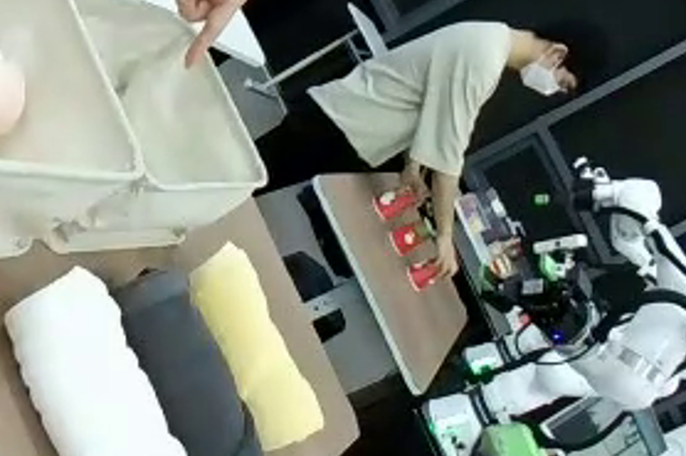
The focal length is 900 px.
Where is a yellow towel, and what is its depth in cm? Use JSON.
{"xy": [223, 284], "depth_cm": 91.9}
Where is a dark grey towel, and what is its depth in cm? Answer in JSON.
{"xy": [173, 346], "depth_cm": 75.4}
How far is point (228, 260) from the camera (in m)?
0.930
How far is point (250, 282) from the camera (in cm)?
93.6
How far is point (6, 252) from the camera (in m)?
0.701
